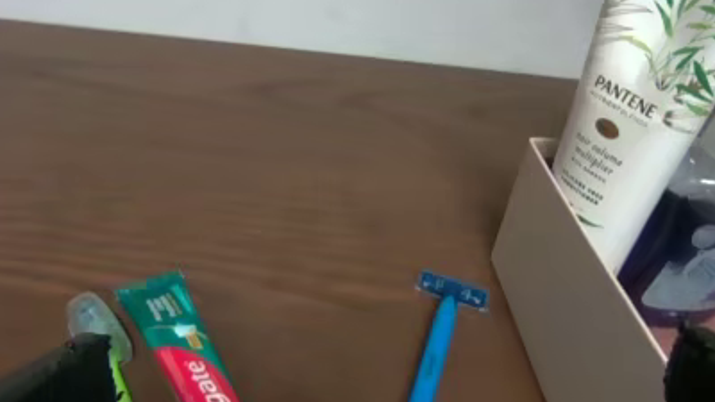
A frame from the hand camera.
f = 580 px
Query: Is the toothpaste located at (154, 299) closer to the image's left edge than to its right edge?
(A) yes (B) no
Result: A
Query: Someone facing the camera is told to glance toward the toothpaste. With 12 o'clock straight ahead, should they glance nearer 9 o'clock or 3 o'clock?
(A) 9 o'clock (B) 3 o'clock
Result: B
